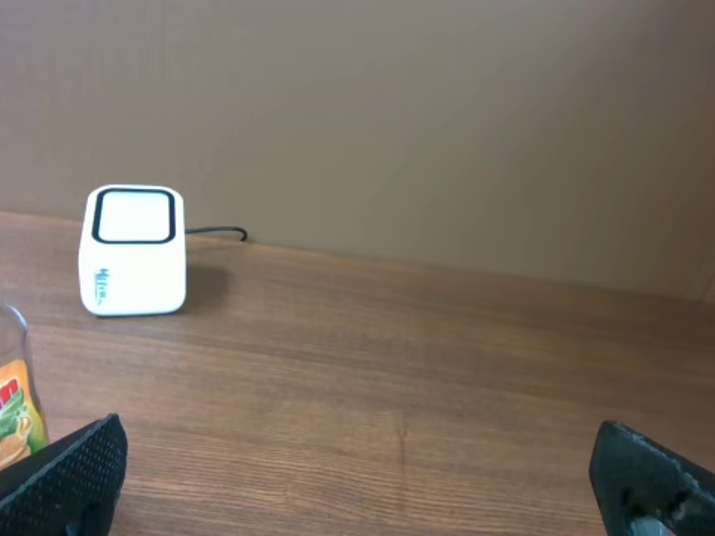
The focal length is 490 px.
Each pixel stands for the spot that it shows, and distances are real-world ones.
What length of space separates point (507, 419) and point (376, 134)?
35.4 centimetres

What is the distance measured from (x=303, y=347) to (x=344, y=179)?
24.6 cm

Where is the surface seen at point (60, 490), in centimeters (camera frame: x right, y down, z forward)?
(-4.6, 3.5, 7.5)

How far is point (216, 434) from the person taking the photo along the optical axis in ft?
1.10

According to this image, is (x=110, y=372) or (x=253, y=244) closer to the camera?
(x=110, y=372)

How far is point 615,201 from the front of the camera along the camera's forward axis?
2.021 feet

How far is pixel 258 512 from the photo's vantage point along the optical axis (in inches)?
11.23

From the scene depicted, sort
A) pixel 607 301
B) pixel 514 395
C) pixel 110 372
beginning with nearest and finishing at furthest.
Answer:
pixel 110 372 → pixel 514 395 → pixel 607 301

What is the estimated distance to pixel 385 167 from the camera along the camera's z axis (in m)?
0.60

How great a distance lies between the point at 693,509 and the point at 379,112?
54.7cm

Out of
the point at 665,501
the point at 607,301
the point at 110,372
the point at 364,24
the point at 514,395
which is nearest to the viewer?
the point at 665,501

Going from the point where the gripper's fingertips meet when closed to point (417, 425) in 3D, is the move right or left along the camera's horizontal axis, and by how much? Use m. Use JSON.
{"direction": "right", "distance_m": 0.046}

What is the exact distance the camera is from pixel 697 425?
42.4 centimetres

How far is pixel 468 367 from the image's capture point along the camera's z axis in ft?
1.49

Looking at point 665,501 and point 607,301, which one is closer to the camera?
point 665,501

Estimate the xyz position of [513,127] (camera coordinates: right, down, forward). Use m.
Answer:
(0.186, -0.168, 0.575)

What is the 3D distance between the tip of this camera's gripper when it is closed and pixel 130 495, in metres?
0.25

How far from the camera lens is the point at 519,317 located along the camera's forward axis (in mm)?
553

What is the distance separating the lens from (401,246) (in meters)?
0.64

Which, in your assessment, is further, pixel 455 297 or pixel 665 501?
pixel 455 297

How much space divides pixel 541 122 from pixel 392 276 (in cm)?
25.6

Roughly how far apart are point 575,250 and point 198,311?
0.48 metres

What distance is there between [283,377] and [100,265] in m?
0.19

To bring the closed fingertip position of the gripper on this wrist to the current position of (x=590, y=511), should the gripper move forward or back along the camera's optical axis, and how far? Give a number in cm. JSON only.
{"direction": "forward", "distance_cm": 22.6}

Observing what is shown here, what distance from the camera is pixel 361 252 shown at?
647mm

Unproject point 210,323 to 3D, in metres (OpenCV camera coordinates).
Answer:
(-0.139, 0.053, 0.457)

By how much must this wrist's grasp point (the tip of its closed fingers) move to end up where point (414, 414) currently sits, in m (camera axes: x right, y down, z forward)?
(0.045, 0.081, 0.287)
